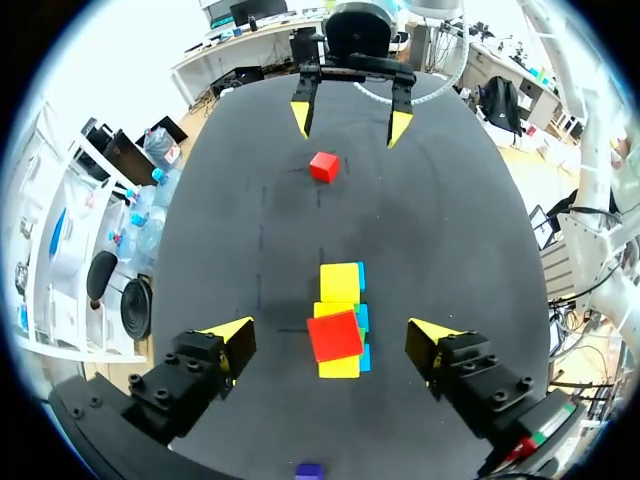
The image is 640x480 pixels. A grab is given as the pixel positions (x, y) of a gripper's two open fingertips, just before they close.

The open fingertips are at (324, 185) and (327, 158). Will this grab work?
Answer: Yes

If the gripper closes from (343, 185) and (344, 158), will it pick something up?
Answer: No

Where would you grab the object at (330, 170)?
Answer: [[312, 188], [341, 156]]

